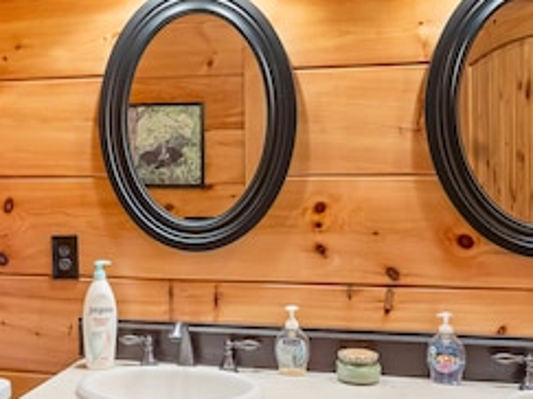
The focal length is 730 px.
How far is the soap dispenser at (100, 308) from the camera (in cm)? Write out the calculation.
Edge pixels: (99, 259), (99, 369)
Real span ≈ 29.0 cm
Apparent span = 369 − 259 = 110 px
Depth = focal length × real span / apparent span = 730 × 29.0 / 110 = 192.5 cm
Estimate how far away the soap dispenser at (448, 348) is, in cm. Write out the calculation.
Edge pixels: (446, 312), (446, 384)
Real span ≈ 17.7 cm
Apparent span = 384 − 312 = 72 px
Depth = focal length × real span / apparent span = 730 × 17.7 / 72 = 179.5 cm
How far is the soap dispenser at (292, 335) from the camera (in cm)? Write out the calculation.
Edge pixels: (292, 304), (291, 375)
Real span ≈ 18.0 cm
Apparent span = √((292 − 291)² + (375 − 304)²) = 71 px
Depth = focal length × real span / apparent span = 730 × 18.0 / 71 = 185.1 cm
